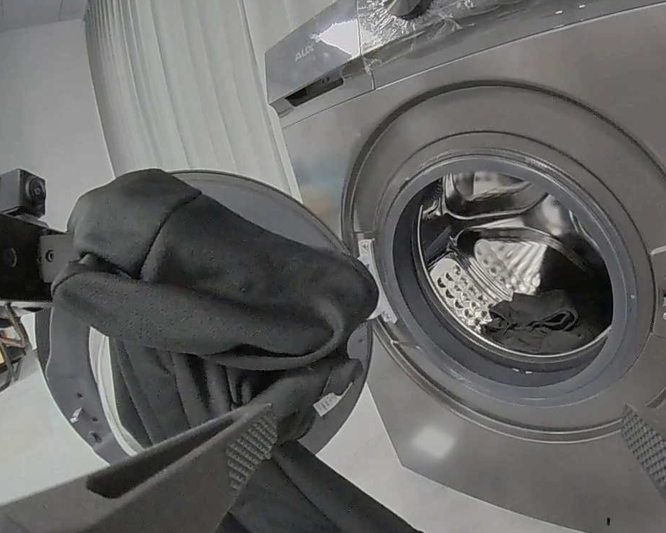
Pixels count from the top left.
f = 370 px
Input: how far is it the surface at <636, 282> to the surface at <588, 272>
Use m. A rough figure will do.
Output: 0.33
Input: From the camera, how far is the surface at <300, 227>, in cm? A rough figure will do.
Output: 49
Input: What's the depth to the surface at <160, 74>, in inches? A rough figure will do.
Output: 74
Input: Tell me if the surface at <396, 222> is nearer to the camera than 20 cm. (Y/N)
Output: N
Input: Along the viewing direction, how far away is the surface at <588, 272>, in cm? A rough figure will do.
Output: 55
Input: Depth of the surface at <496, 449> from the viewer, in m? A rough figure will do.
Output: 0.50
